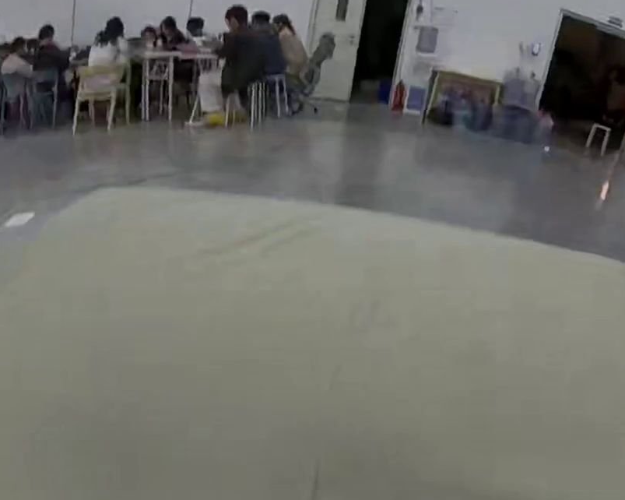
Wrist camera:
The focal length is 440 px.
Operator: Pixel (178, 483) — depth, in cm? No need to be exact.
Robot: approximately 42 cm
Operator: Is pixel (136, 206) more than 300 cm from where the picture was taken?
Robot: no
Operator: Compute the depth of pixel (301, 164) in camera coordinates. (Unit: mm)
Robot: approximately 3468 mm
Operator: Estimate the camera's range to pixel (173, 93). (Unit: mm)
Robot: approximately 4937 mm
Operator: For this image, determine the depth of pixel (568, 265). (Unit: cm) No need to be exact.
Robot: approximately 91 cm
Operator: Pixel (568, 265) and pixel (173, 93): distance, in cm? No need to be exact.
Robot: approximately 495 cm
